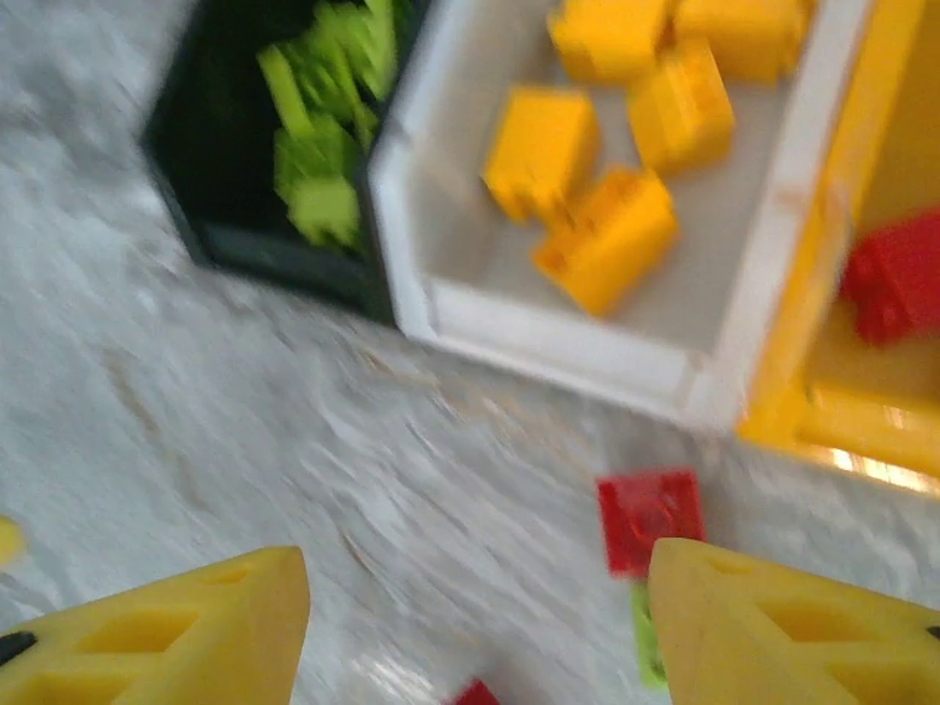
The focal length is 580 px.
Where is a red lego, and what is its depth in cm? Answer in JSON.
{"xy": [648, 507], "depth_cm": 18.6}
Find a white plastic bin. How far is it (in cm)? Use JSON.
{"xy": [673, 359], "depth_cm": 17.2}
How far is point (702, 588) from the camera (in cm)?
7.4
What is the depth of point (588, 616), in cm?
20.7
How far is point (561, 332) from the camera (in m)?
0.187
